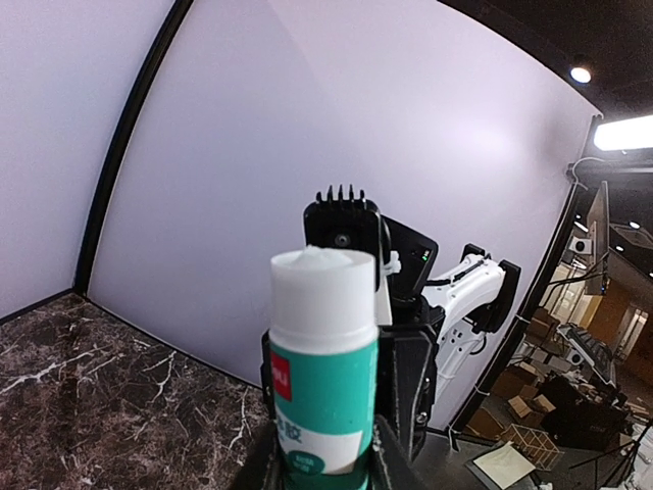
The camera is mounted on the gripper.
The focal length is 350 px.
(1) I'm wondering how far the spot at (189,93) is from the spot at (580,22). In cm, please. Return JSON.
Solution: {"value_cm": 252.5}
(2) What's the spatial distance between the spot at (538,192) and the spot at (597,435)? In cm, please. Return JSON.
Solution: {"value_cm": 342.8}
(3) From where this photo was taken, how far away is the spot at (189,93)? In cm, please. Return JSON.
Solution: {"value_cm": 68.2}
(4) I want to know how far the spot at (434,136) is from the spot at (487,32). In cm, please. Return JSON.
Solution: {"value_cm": 29.6}
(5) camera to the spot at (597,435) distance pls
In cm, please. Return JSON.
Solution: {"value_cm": 232.5}
